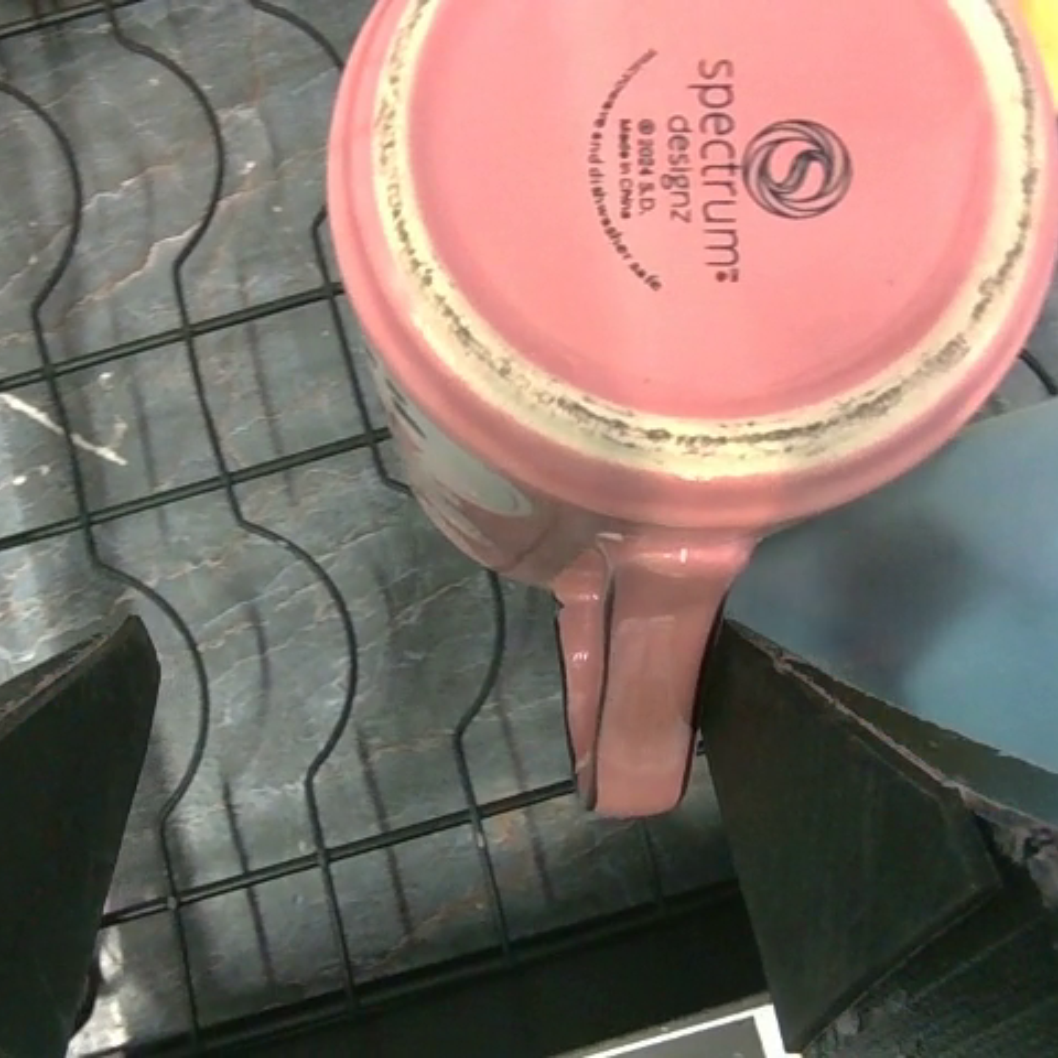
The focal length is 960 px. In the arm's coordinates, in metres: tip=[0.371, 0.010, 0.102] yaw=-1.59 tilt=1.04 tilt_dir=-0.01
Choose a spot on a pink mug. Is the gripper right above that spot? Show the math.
Pink mug: pixel (699, 208)
Where the gripper would land: (433, 654)
Offset right in the image ≈ 0.031 m
Offset up in the image ≈ 0.043 m
Image right, in the arm's axes = (cos(yaw), sin(yaw)) = (cos(-1.59), sin(-1.59)) = (-0.019, -1.000)
Image up, in the arm's axes = (-sin(yaw), cos(yaw)) = (1.000, -0.019)
Move = offset right × image right + offset up × image up = 0.031 × (-0.019, -1.000) + 0.043 × (1.000, -0.019) = (0.042, -0.032) m
New position = tip + move = (0.371, 0.010) + (0.042, -0.032) = (0.413, -0.022) m
Length of the move = √(0.042² + (-0.032)²) = 0.053 m
Lined up (within 0.02 m)? 0.053 ≥ 0.02, so no
